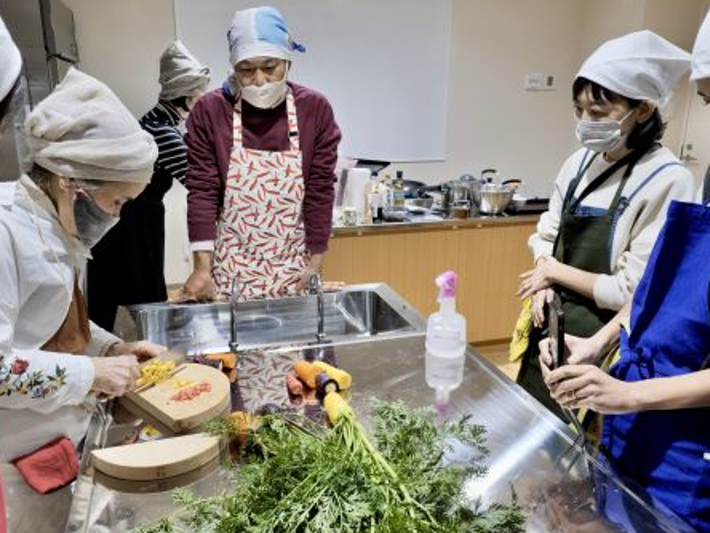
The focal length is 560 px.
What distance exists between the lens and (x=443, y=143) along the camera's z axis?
477cm

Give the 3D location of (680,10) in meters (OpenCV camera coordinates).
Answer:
(2.42, -1.90, 4.24)

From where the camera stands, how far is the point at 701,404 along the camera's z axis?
3.02 feet

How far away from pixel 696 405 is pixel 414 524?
0.55 meters

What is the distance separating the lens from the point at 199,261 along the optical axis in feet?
6.14

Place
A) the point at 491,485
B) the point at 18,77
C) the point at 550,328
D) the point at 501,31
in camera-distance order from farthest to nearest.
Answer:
the point at 501,31
the point at 550,328
the point at 491,485
the point at 18,77

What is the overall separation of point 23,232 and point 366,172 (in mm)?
2457

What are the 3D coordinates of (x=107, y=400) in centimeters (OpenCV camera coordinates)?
(-51, 28, 114)

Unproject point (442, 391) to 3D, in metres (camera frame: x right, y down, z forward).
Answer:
(0.19, 0.28, 1.24)

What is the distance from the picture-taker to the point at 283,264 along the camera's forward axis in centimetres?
192

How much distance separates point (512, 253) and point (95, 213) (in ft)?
8.99

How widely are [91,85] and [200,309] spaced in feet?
2.46

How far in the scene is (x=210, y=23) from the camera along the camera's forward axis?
4036mm

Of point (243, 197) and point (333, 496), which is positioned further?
point (243, 197)

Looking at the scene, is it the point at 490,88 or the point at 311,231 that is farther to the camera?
the point at 490,88

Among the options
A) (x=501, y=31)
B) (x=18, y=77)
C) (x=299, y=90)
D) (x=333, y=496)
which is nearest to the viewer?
(x=18, y=77)

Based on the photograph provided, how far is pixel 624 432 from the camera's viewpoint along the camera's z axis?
108 centimetres

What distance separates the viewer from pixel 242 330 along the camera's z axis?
159 centimetres

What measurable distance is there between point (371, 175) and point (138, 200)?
1663 millimetres

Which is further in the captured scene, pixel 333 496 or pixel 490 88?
pixel 490 88

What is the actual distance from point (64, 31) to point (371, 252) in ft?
7.63

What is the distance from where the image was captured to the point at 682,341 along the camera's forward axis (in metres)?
0.99

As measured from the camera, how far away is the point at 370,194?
3.28m
